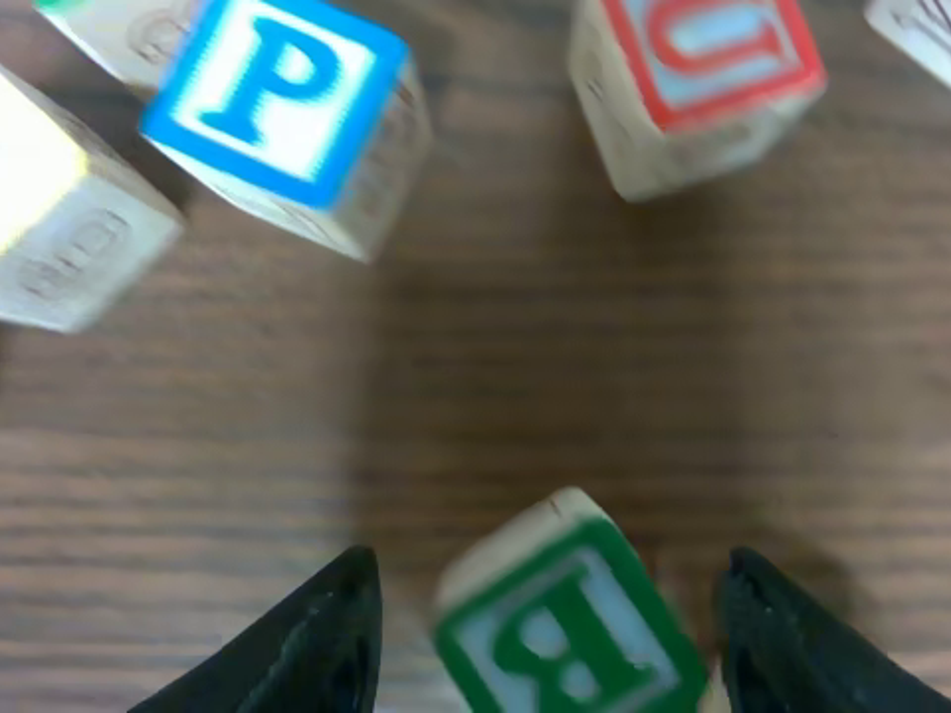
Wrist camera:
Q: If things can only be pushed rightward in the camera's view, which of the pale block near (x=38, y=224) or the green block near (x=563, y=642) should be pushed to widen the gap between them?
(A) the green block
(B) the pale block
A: A
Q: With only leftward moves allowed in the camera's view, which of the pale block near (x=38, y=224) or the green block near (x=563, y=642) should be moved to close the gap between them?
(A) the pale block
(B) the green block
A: B
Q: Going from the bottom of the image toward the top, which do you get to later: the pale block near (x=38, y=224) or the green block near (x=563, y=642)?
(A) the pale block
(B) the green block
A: A
